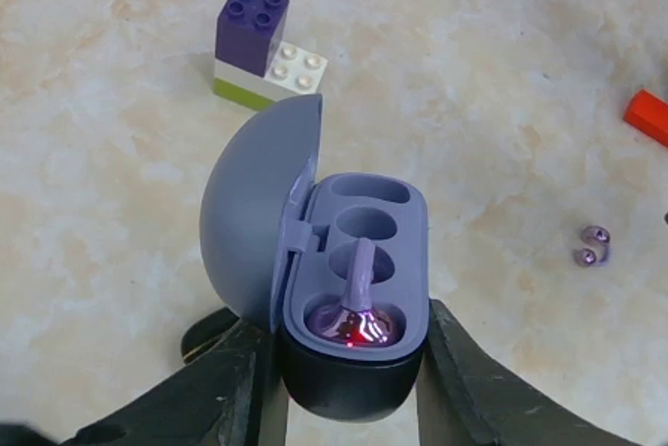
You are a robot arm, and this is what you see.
Prompt: Planning a pinch grasp on the purple charging case at (284, 223): how wide is it?
Response: Approx. 57 millimeters

Prompt: dist the small red block at (653, 115) to the purple charging case at (284, 223)?
Response: Approx. 446 millimeters

